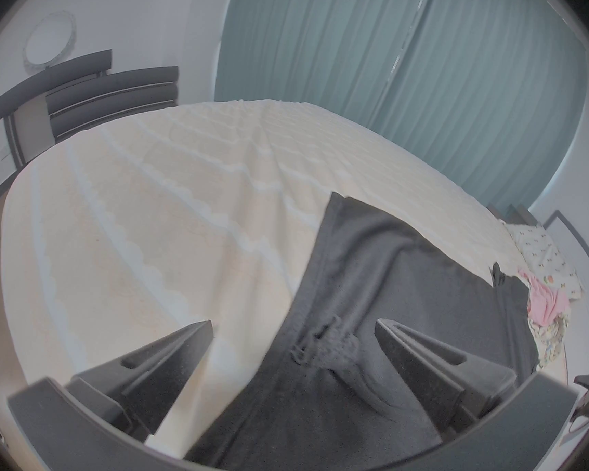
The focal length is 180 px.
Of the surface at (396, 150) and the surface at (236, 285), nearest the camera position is the surface at (236, 285).
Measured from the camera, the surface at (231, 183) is 7.8 inches away.
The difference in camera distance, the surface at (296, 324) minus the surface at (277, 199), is -3.3 inches.
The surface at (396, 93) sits 39.2 inches from the camera.
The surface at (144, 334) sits 3.2 inches from the camera.
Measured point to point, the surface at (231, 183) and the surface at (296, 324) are 6.5 inches apart.
